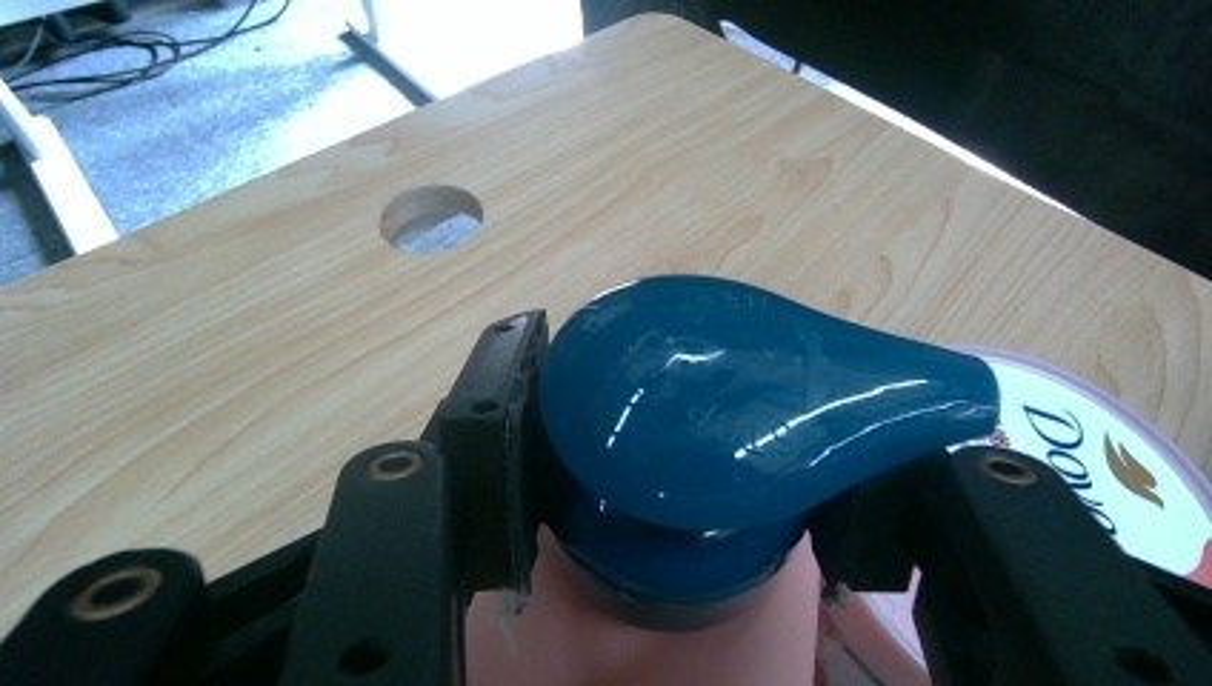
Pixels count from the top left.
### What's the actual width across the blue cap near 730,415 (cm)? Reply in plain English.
Edge to edge, the blue cap near 730,415 spans 5.0 centimetres.

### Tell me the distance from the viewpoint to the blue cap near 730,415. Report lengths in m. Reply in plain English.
The blue cap near 730,415 sits 0.075 metres from the camera.

